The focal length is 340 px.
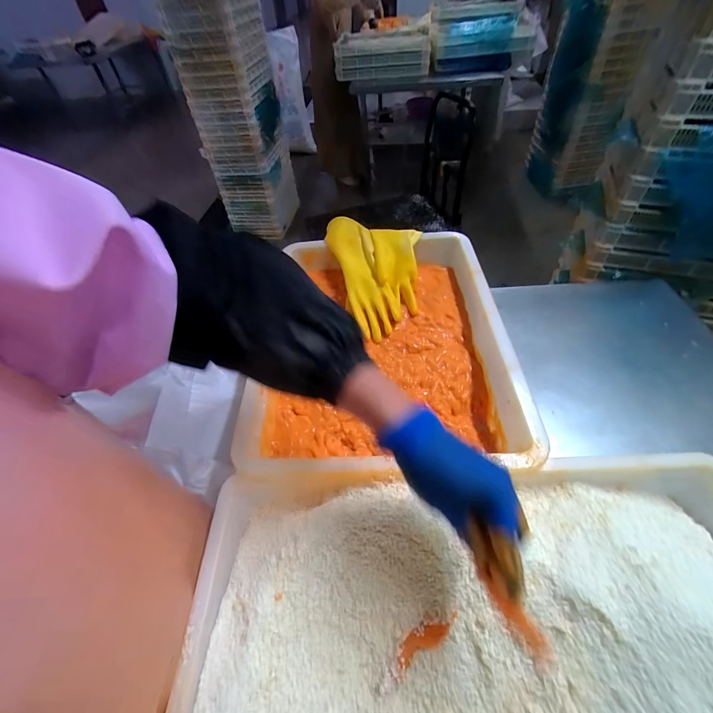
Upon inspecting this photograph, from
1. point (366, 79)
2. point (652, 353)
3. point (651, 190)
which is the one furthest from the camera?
point (366, 79)

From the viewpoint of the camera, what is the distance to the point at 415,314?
2.060 ft

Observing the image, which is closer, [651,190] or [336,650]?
[336,650]

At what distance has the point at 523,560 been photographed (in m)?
0.328

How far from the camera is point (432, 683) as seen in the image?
12.72 inches

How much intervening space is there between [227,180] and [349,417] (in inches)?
97.41

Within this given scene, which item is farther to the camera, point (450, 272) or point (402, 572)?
point (450, 272)

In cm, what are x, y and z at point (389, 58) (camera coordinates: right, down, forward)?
(20.3, -184.2, 209.4)

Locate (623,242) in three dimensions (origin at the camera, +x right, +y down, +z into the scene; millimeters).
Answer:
(707, -301, 896)

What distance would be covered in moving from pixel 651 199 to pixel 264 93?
231.2 cm

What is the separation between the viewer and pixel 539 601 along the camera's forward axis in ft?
1.034

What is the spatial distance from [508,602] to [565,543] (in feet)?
0.440

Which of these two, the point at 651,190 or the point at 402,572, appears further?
the point at 651,190

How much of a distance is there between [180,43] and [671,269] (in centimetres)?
249.6

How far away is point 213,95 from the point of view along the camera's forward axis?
1.974m

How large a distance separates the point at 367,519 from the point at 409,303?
0.396 m

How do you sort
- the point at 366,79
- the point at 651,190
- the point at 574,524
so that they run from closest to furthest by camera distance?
the point at 574,524 < the point at 651,190 < the point at 366,79

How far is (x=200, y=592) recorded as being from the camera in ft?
1.124

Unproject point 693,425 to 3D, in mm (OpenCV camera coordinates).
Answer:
(530, 109, 533)

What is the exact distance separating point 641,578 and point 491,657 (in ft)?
0.512

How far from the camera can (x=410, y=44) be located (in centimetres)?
214.9

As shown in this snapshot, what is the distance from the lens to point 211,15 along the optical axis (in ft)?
5.944

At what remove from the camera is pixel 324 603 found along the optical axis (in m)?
0.352
